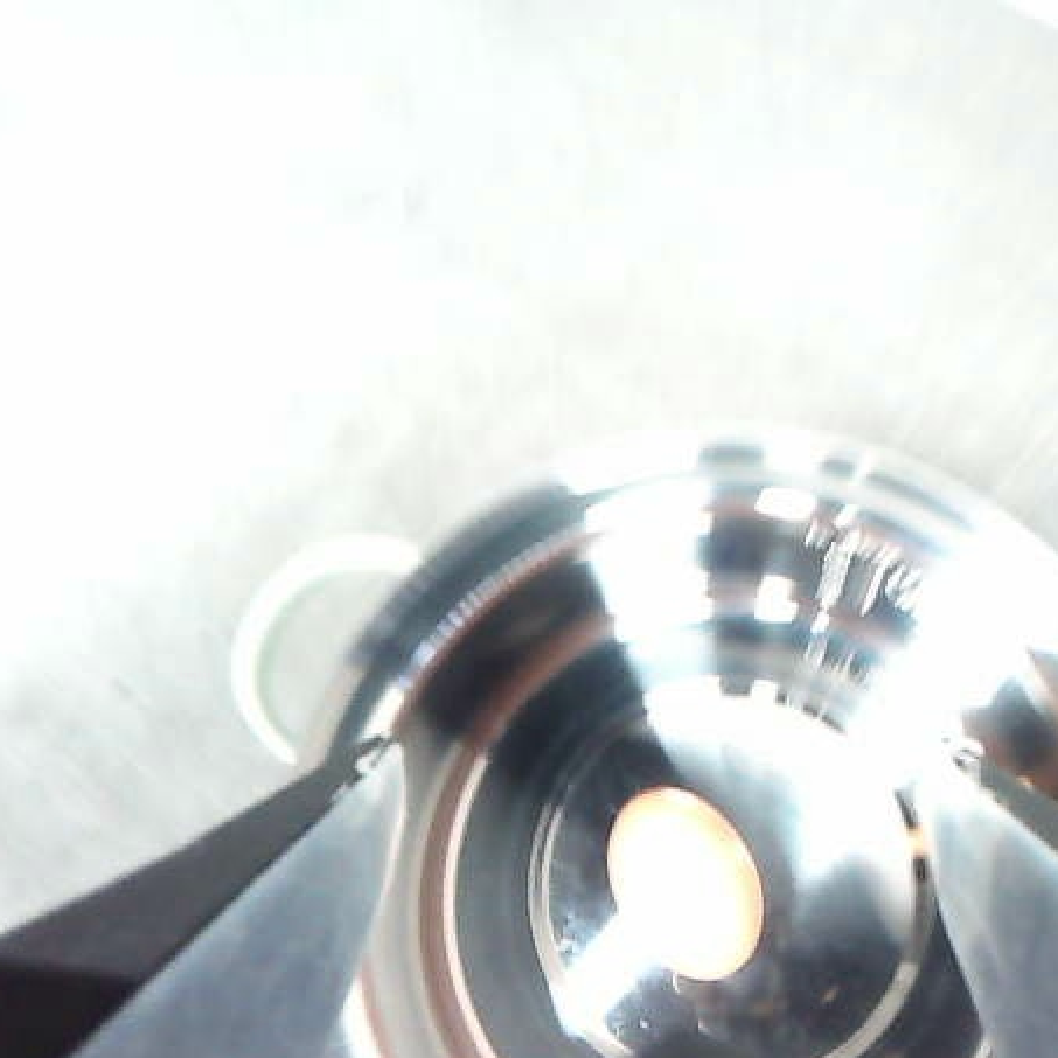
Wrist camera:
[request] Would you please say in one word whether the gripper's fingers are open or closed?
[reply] Open
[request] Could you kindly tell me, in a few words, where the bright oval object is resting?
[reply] Inside the shiny metal container
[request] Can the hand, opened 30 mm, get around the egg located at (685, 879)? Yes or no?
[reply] No
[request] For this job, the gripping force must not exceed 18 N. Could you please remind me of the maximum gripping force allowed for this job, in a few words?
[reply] 18 N
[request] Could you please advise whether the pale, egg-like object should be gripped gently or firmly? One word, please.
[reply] Gently
